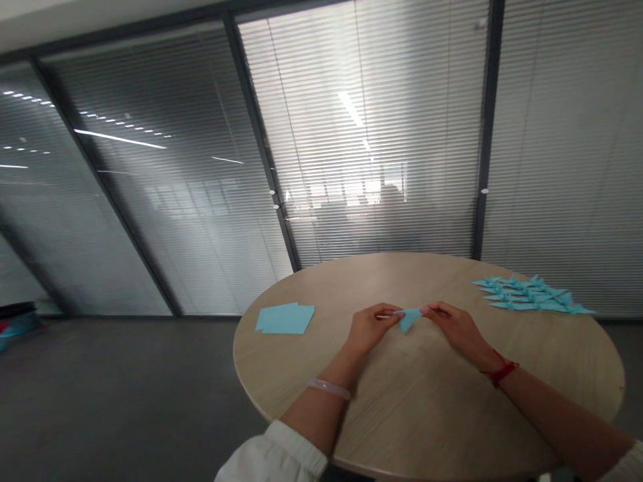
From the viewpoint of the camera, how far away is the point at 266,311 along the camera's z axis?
618 millimetres

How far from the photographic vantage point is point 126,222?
1.754m

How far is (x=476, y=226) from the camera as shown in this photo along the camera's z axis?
1.045m

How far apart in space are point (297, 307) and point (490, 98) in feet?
4.324

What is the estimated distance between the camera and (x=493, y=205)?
982mm

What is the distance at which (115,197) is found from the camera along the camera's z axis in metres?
1.691

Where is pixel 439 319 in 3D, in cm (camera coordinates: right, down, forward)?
(20.3, 18.1, 34.0)

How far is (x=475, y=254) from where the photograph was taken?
1.121 meters

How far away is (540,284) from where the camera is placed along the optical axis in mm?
501

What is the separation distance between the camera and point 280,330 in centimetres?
52.3

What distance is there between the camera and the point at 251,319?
0.589m

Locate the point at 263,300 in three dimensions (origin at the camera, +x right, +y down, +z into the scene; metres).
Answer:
(-0.171, 0.241, 0.692)

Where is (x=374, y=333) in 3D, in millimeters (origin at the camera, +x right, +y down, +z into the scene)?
(90, 208, 352)
